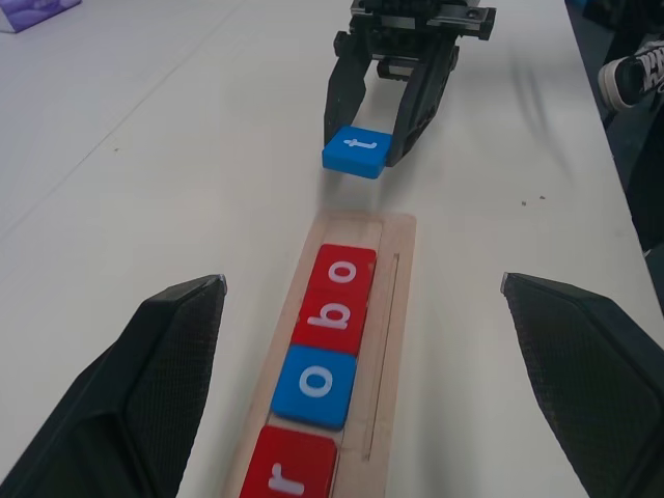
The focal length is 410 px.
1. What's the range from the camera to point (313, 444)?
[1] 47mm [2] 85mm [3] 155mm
3
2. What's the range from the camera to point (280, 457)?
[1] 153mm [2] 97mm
1
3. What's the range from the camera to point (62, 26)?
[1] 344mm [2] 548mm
2
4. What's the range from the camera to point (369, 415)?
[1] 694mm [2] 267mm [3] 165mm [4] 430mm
3
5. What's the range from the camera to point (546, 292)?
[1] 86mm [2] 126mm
1
